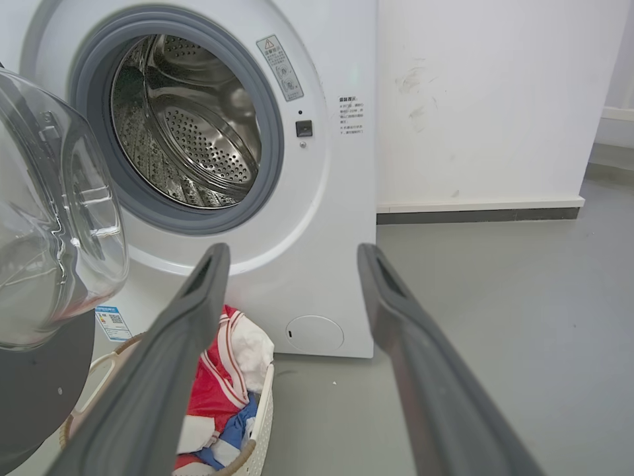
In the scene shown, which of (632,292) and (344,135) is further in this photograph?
(632,292)

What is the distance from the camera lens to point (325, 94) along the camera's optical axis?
409 millimetres

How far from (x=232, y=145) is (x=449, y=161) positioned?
2.158 ft

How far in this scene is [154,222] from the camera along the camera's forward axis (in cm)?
55.9

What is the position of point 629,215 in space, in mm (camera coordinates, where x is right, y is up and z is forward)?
(985, 72, 1083)

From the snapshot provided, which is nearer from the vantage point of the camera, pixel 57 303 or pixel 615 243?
pixel 57 303

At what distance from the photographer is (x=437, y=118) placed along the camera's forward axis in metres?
0.979

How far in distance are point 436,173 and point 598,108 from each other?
0.441m

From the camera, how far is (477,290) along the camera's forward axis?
858mm

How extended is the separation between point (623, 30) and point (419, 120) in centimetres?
51.5

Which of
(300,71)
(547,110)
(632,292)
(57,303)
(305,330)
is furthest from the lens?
(547,110)

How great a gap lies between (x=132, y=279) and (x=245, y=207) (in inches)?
11.45

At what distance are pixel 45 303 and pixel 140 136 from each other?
0.615 meters

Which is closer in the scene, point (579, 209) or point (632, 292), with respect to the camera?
point (632, 292)

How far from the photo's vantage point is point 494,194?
108.2cm

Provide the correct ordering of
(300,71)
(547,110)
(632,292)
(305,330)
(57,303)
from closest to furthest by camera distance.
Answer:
(57,303)
(300,71)
(305,330)
(632,292)
(547,110)

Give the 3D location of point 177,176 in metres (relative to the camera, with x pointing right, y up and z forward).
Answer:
(-0.373, 0.165, 0.842)

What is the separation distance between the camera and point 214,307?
0.090m

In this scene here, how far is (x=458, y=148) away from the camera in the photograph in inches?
40.09

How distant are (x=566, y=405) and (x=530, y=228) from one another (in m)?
0.625

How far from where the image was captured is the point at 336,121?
42.4 cm

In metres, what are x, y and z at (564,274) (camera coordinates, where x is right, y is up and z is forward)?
(0.634, -0.092, 0.884)

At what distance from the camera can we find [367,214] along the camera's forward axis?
492 millimetres
